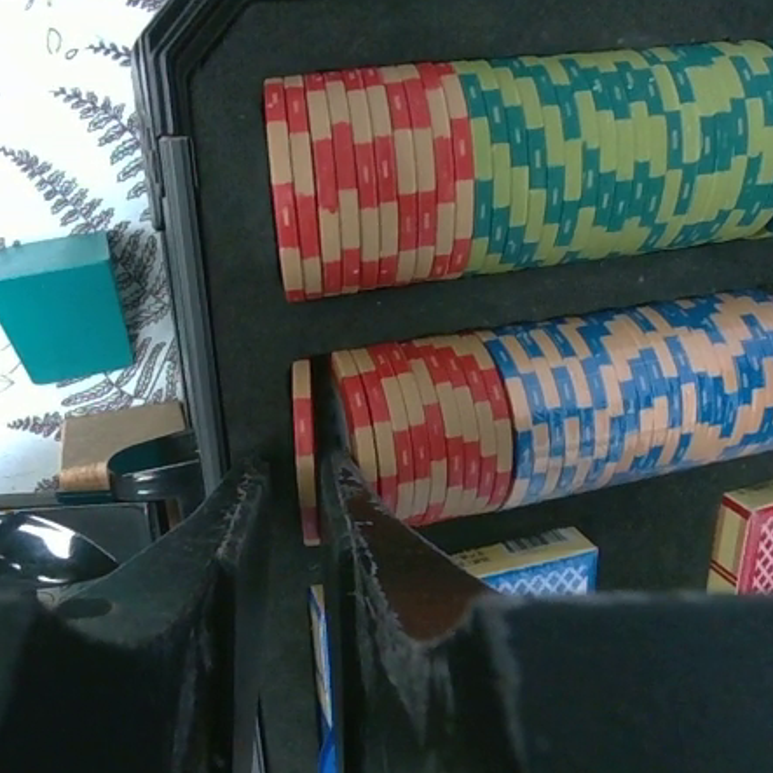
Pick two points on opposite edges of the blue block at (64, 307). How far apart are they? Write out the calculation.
Real span: about 2.4 cm
Opposite edges: (1, 322), (117, 296)
Span in pixels = sqrt((117 - 1)^2 + (322 - 296)^2) = 119 px
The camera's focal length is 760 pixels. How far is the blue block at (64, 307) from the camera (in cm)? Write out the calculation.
Depth = focal length * real span / span in pixels = 760 * 2.4 / 119 = 15.3 cm
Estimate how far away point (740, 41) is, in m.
0.145
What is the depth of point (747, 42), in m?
0.145
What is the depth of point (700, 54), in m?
0.138
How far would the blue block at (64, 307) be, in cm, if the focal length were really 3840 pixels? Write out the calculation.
Depth = focal length * real span / span in pixels = 3840 * 2.4 / 119 = 77.4 cm
